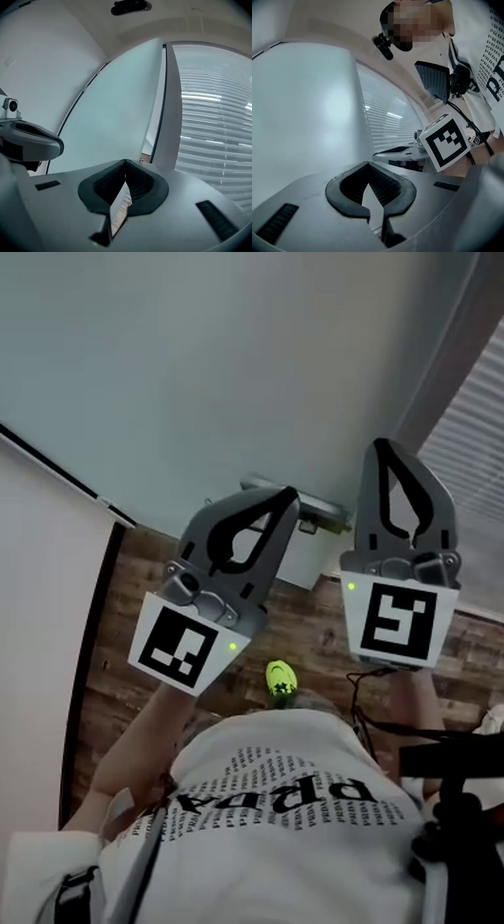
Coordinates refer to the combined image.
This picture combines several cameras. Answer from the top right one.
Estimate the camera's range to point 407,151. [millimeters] 149 mm.
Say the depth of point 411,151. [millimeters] 146 mm.
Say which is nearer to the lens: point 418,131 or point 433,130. Point 433,130.
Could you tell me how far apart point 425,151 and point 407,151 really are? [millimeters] 38 mm.
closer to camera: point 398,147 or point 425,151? Point 425,151.
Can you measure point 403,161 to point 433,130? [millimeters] 77 mm.
